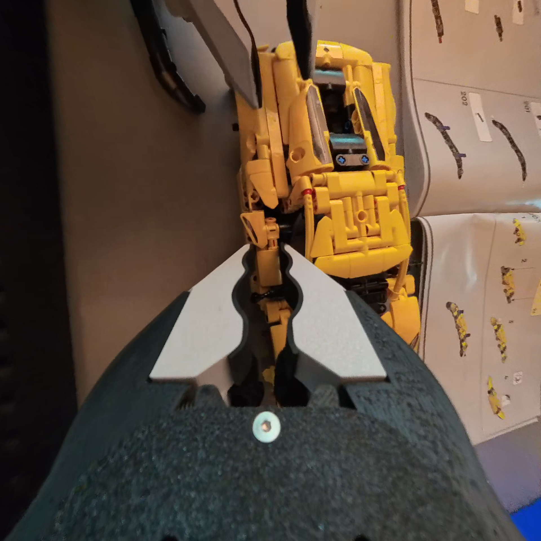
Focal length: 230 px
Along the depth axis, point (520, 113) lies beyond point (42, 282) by 10.6 centimetres.
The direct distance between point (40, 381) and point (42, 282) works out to 6.1 centimetres.
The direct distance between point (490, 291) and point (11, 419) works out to 41.1 centimetres.
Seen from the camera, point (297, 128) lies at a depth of 13.5 centimetres.
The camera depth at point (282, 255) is 12.6 centimetres.
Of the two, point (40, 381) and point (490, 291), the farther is point (490, 291).
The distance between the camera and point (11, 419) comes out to 13.4 centimetres.
